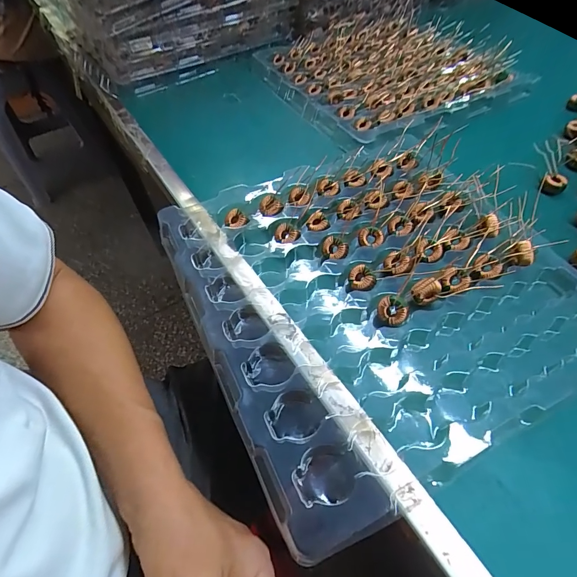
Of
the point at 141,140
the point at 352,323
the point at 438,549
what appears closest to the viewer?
the point at 438,549

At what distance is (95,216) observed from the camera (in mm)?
1413

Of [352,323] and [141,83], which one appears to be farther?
[141,83]

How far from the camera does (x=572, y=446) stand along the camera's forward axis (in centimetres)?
22.7

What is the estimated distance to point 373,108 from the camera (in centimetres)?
45.4

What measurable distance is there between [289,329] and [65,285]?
21.8cm

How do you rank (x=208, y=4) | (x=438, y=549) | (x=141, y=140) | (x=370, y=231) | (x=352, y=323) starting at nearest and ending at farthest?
(x=438, y=549) < (x=352, y=323) < (x=370, y=231) < (x=141, y=140) < (x=208, y=4)

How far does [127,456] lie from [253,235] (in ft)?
0.667

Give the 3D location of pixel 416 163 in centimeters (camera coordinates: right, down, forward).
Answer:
(13.4, -13.1, 37.9)

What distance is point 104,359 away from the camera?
0.301m

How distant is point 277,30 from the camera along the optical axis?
0.598 meters

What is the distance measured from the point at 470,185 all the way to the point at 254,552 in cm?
34.7

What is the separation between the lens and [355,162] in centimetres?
37.1

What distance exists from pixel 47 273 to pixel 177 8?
437 mm

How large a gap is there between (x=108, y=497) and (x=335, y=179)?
1.093 feet

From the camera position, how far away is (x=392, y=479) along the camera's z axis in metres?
0.213

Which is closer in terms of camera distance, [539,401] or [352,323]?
[539,401]

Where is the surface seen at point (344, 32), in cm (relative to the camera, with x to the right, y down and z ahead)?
(8.8, -40.3, 56.7)

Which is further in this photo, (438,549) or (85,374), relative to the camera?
(85,374)

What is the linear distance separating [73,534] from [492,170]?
0.434 meters

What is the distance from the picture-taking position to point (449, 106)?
0.448m

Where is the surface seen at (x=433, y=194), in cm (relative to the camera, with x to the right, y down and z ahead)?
(13.9, -9.0, 34.5)

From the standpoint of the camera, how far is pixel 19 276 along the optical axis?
262 mm
